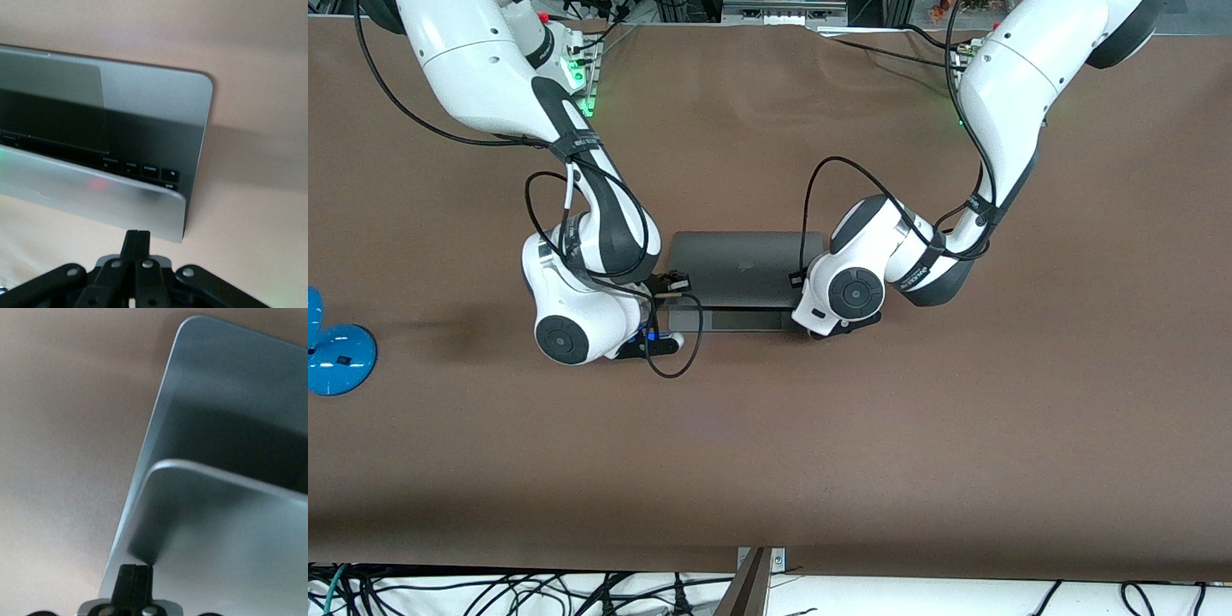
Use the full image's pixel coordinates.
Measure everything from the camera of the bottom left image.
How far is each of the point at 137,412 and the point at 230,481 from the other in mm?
62

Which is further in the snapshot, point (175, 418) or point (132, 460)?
point (132, 460)

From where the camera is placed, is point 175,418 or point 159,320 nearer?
point 159,320

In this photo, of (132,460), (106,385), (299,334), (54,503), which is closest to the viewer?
(299,334)

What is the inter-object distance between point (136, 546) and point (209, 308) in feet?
0.386

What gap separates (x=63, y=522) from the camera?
0.742 ft

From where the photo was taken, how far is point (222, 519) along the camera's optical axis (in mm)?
156

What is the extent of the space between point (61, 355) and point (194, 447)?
79 mm

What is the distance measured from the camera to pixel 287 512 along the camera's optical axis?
0.149m

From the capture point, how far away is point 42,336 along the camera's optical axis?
0.518ft

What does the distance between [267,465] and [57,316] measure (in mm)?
126

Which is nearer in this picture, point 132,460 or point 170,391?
point 170,391

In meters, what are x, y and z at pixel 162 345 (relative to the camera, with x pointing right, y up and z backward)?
(0.004, 0.053, -0.155)

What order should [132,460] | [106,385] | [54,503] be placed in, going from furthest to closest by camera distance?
[54,503]
[132,460]
[106,385]

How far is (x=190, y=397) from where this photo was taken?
165mm

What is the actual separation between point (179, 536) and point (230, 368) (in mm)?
82

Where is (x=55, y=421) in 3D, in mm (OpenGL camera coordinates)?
(-52, 22, -183)

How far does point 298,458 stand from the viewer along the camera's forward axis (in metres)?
0.178

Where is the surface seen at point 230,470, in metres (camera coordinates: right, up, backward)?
(0.041, -0.004, -0.186)

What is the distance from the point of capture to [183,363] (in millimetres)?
155

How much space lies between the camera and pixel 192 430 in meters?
0.175

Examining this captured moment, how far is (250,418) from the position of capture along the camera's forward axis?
0.168 m

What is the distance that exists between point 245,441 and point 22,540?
0.165 m
